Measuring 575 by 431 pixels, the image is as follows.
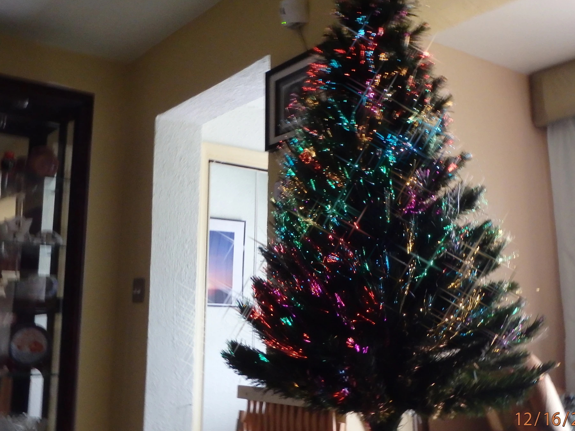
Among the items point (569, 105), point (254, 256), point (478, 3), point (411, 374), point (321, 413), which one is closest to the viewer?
point (411, 374)

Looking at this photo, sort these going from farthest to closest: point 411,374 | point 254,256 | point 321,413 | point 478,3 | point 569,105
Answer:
point 254,256 → point 569,105 → point 478,3 → point 321,413 → point 411,374

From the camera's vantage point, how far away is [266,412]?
57.8 inches

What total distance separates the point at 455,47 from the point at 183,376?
5.40ft

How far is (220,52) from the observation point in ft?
6.93

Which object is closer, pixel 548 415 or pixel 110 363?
pixel 548 415

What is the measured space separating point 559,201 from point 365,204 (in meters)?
1.60

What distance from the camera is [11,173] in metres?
2.05

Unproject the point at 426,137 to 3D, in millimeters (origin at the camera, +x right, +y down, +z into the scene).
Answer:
(231, -129, 955)

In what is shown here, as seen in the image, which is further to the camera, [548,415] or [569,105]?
[569,105]

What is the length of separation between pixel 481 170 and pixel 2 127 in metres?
1.67

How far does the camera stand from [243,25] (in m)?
2.02

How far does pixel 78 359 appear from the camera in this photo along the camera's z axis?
199cm

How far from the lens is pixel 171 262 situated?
7.81 feet

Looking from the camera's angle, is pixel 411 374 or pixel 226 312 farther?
pixel 226 312

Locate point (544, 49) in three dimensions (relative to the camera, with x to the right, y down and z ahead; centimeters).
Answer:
(95, -61, 211)

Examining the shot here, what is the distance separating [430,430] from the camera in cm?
163

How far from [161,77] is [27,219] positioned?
81 centimetres

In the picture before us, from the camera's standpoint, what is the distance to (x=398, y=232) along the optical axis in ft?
3.01

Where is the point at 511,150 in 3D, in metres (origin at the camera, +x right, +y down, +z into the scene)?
(0.84, -0.24, 2.16)

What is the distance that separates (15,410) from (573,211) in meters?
2.11

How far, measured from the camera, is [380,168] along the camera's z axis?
0.93 metres

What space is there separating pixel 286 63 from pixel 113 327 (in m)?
1.42
